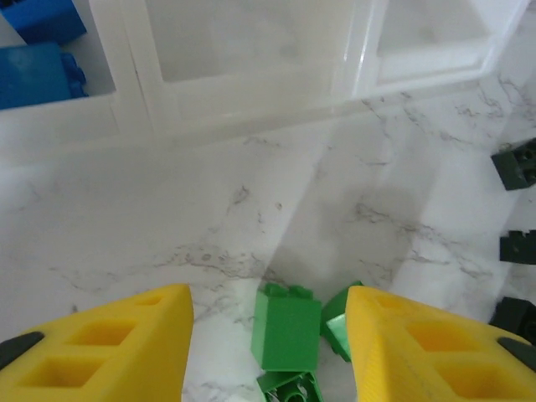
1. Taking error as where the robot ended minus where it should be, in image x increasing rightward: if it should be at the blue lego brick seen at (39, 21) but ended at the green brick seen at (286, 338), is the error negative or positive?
Positive.
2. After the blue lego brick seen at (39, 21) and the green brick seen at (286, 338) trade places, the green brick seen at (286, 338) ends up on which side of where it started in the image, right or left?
Left.
